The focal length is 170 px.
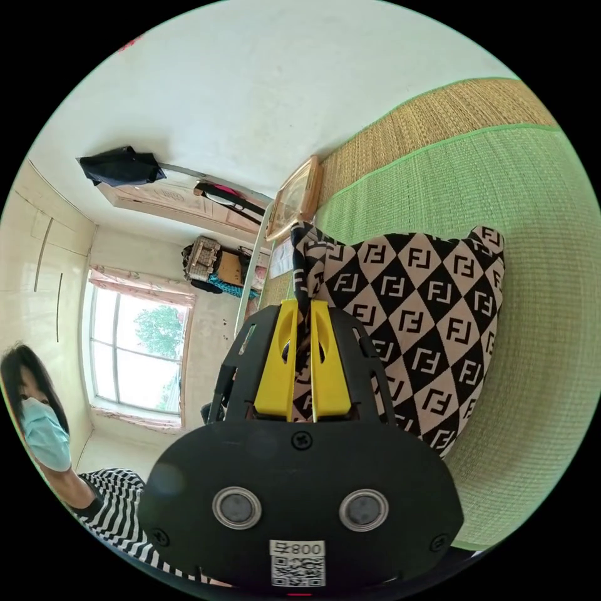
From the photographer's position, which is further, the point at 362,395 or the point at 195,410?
the point at 195,410

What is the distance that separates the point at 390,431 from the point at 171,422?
164.50 inches

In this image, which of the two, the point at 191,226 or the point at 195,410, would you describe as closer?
the point at 191,226

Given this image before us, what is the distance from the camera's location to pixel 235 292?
8.525 feet

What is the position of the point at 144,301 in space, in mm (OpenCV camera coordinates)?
(-2732, -112, 2334)

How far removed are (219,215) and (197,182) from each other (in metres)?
0.668

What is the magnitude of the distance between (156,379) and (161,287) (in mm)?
1775

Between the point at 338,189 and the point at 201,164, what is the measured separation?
91.9cm

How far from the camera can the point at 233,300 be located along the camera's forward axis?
3.008 metres

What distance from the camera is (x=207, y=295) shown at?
2771 millimetres

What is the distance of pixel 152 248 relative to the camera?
86.14 inches

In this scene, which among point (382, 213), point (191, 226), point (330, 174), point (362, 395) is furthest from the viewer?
point (191, 226)

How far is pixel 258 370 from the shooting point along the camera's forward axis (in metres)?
0.073

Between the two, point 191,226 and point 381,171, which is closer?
point 381,171

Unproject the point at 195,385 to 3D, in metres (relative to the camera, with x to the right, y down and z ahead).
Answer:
(-1.968, 1.456, 2.733)

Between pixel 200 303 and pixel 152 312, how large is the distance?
0.950 m

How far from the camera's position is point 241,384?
0.219 feet

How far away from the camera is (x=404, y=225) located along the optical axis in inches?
12.34

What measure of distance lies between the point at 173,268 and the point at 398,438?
3273 mm

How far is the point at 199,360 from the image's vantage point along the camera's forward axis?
2.779 metres

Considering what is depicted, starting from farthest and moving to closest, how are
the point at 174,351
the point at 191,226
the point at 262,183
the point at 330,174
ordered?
the point at 174,351
the point at 191,226
the point at 262,183
the point at 330,174

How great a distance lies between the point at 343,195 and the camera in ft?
1.686

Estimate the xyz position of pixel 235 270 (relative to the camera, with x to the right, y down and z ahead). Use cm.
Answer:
(-94.2, -54.3, 238.7)
